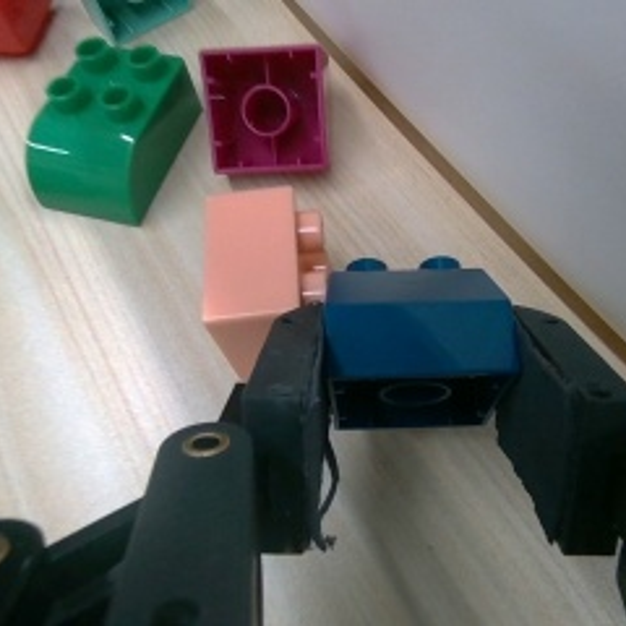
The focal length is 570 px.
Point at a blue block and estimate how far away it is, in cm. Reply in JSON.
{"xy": [416, 324], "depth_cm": 8.7}
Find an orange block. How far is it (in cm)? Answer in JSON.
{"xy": [267, 267], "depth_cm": 11.4}
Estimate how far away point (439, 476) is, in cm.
12.4
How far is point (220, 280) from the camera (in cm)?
11.3
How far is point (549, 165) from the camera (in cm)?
11.2
